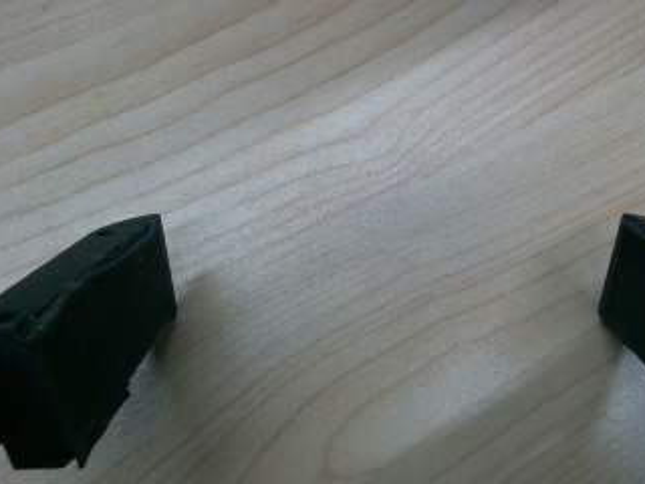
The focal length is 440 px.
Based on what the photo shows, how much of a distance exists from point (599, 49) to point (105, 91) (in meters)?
0.140

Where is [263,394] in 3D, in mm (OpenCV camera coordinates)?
(-12, 32, 92)

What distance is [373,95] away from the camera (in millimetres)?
118

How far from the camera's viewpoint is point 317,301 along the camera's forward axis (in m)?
0.098

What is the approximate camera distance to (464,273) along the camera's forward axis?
9.9 centimetres

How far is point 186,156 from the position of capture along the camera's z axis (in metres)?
0.114

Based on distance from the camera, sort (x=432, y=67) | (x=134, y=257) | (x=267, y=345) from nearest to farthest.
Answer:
1. (x=134, y=257)
2. (x=267, y=345)
3. (x=432, y=67)

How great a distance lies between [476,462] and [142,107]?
117mm

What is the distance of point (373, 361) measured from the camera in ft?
0.305

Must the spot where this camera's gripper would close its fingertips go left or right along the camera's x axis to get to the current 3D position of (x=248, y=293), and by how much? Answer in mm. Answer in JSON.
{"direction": "left", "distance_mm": 30}

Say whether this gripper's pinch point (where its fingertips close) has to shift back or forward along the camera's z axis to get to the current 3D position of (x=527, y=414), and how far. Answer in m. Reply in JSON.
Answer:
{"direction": "back", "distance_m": 0.020}

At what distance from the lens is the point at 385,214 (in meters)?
0.105

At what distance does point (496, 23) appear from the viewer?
0.126 m

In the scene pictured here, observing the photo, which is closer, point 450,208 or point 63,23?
point 450,208

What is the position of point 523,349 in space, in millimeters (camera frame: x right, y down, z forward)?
(44, 23, 91)

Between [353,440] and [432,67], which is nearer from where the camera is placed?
[353,440]

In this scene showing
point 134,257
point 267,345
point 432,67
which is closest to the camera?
point 134,257

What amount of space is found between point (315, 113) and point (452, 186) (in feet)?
0.134

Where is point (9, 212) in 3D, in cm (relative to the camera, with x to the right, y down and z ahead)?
(-7.5, -0.7, 11.1)

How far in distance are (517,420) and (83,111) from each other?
13.0 cm

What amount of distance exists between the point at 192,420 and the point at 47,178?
0.232ft

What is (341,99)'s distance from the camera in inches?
4.65

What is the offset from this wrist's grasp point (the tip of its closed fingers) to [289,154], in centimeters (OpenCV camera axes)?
(-2.2, -1.8, 0.6)

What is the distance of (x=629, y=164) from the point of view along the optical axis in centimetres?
10.6

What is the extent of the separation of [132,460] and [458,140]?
0.104 m

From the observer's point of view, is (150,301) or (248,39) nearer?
(150,301)

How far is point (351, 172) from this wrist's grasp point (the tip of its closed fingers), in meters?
0.014
